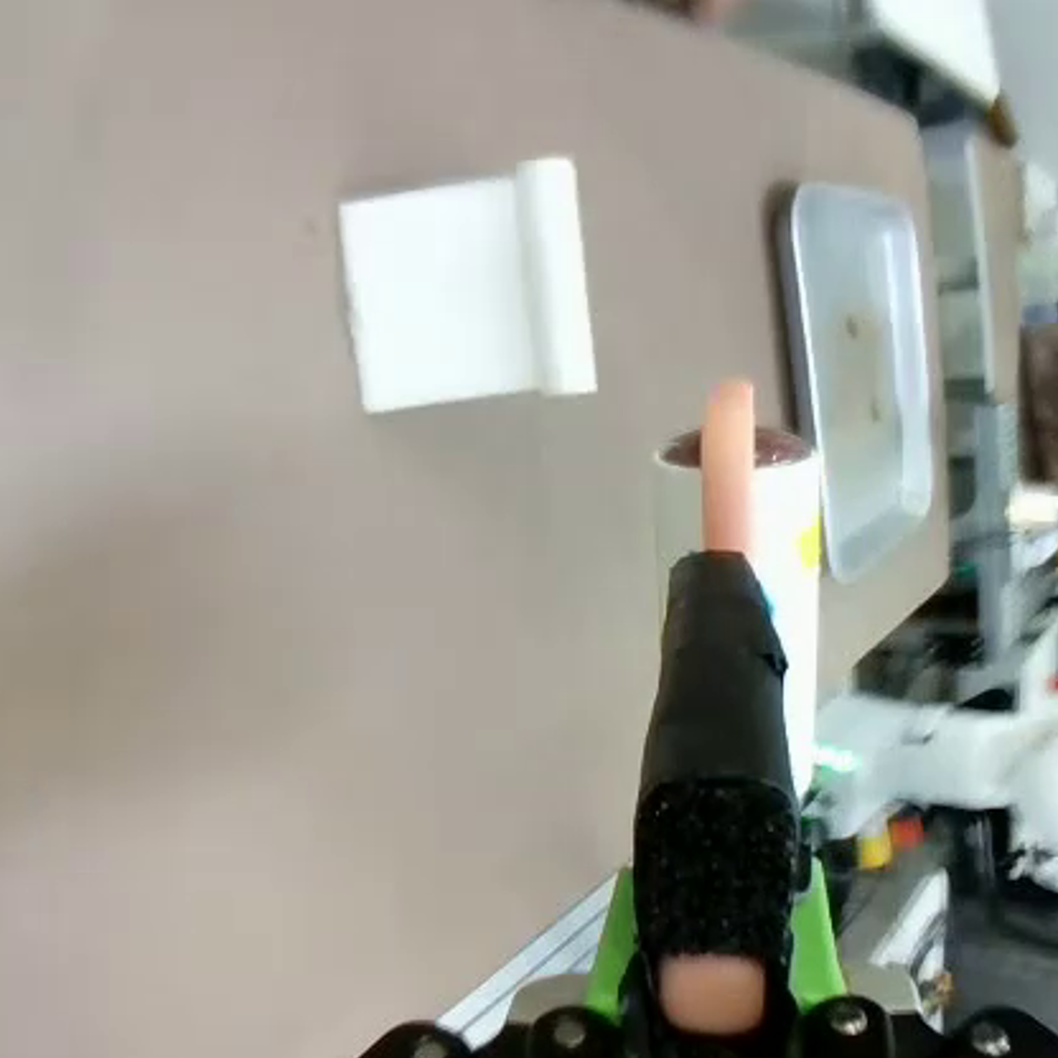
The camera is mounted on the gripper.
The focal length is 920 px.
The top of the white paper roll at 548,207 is 96 mm above the work surface.
